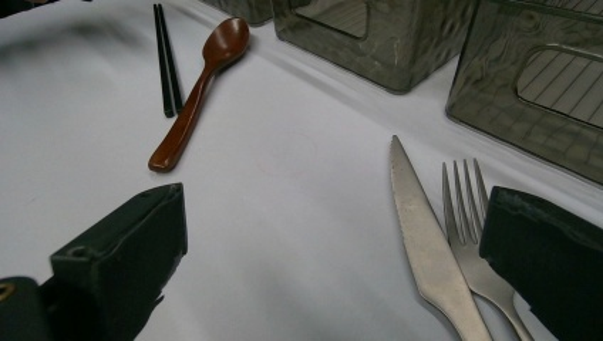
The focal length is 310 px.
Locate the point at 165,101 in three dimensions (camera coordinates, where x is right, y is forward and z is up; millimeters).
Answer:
(-107, 244, 54)

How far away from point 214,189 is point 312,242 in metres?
0.07

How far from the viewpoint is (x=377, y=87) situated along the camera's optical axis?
0.23m

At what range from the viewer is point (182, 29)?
332 millimetres

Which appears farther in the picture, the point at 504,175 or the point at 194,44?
the point at 194,44

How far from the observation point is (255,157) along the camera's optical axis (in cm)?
19.8

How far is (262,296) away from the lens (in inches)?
5.54

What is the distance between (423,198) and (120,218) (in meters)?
0.14

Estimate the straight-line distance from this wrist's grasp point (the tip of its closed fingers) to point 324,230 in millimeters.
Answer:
53

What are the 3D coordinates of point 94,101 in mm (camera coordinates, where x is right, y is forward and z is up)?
(-175, 260, 58)

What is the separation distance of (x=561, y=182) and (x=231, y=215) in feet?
0.58

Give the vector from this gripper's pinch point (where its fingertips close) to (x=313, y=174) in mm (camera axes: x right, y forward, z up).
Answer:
(-1, 71, 4)

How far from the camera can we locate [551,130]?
6.32 inches

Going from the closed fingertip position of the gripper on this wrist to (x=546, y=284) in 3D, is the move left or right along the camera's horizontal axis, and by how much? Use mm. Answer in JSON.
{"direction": "right", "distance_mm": 46}

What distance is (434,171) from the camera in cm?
17.6

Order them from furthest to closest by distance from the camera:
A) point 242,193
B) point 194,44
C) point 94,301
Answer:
1. point 194,44
2. point 242,193
3. point 94,301

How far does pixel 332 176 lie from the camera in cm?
18.0

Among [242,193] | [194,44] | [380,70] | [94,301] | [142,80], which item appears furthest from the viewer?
[194,44]

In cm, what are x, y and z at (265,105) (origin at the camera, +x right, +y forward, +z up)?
(-2.7, 23.0, 4.8)

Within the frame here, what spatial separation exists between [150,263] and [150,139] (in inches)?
6.84

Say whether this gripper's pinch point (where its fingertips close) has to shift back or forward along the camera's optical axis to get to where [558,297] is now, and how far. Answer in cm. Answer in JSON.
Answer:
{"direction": "back", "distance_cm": 4.7}

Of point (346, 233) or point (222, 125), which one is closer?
point (346, 233)

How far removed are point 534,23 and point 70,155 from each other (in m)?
0.29

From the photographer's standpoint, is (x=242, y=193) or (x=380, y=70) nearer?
(x=242, y=193)

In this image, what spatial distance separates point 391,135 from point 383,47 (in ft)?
0.20

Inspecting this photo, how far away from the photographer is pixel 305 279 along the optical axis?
5.66 inches

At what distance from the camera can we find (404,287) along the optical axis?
13.6 cm
